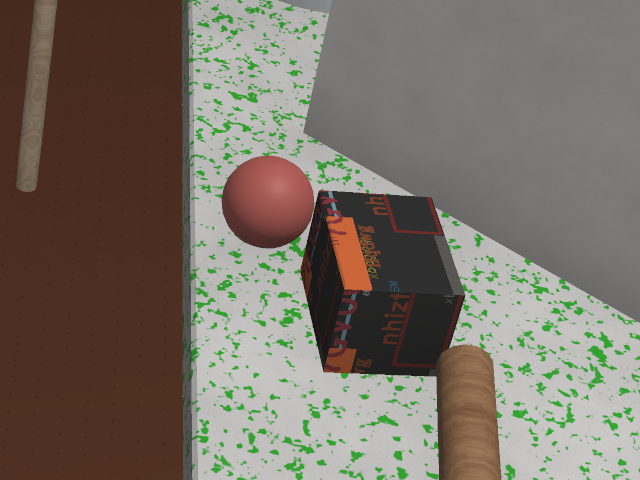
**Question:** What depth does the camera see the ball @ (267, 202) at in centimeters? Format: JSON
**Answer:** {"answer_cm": 76.6}

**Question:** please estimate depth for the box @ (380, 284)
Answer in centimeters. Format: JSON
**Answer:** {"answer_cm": 71.0}

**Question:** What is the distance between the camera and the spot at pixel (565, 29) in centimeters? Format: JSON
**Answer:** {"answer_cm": 76.3}

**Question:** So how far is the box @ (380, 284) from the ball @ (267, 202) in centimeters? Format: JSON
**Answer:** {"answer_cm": 8.2}

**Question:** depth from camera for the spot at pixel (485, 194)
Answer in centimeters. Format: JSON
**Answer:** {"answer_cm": 82.7}

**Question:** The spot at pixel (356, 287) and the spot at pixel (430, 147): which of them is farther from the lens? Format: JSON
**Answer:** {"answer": "spot at pixel (430, 147)"}

